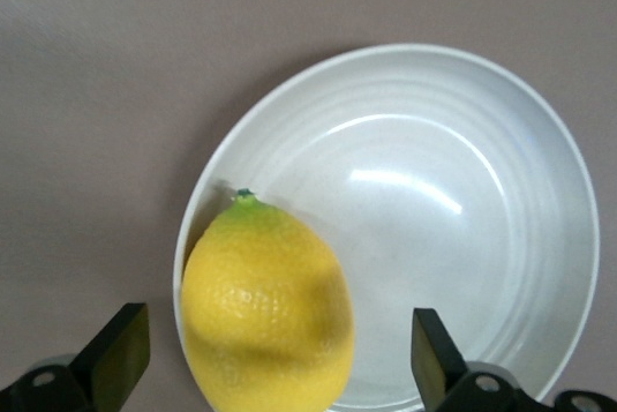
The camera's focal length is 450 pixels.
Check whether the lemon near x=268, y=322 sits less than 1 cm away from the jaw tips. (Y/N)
N
